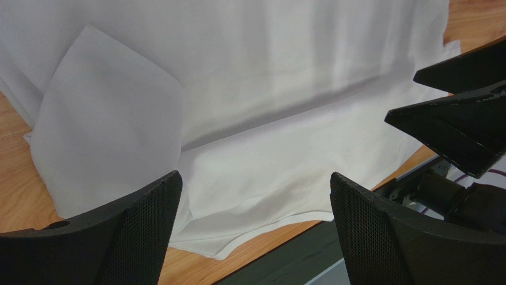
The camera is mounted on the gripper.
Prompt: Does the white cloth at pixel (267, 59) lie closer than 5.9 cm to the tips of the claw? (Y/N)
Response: N

